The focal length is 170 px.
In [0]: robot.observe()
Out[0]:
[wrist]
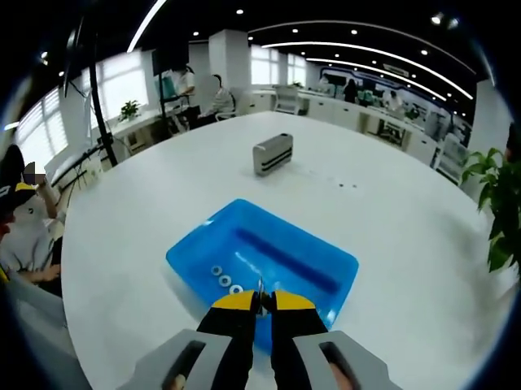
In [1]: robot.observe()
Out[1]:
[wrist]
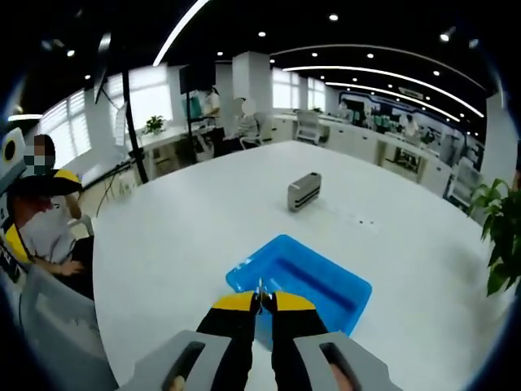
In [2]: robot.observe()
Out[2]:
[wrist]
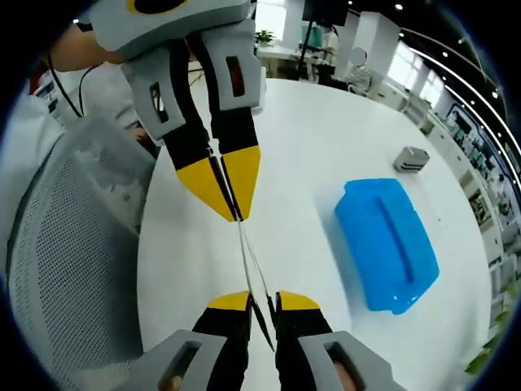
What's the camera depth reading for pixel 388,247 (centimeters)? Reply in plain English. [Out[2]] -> The estimated depth of pixel 388,247 from the camera is 20.1 cm.
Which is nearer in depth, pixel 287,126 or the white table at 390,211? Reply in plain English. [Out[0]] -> Of the two, pixel 287,126 and the white table at 390,211, the one nearest the camera is the white table at 390,211.
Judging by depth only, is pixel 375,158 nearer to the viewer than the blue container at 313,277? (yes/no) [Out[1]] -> no
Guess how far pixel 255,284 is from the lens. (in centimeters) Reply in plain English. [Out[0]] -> The z-distance from the camera to pixel 255,284 is 18.7 cm.
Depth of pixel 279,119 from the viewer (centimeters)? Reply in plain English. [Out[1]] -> The range from the camera to pixel 279,119 is 294.0 cm.
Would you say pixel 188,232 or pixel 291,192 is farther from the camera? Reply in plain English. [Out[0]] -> Seen from the camera, of pixel 188,232 and pixel 291,192 the further one is pixel 291,192.
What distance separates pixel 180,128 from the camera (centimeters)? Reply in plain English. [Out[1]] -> The distance between the lens and pixel 180,128 is 232.0 cm.
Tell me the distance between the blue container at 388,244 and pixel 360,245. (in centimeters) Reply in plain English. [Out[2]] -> In the real scene, the blue container at 388,244 and pixel 360,245 are separated by 8.1 cm, point to point.
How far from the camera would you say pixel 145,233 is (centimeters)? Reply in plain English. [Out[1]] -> Seen from the camera, pixel 145,233 lies at a depth of 34.6 cm.
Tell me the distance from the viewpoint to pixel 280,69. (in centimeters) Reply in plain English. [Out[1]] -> Pixel 280,69 has a depth from the camera of 408.1 cm.
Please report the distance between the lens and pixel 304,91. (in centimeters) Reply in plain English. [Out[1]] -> Pixel 304,91 has a depth from the camera of 497.9 cm.
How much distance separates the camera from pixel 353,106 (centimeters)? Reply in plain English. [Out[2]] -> Pixel 353,106 lies at roughly 48.7 cm from the camera.
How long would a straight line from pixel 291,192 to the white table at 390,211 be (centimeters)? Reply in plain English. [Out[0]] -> The distance from pixel 291,192 to the white table at 390,211 is 21.4 cm.
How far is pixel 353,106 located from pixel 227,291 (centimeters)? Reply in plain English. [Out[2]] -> A straight line from pixel 353,106 to pixel 227,291 would be 68.0 cm long.
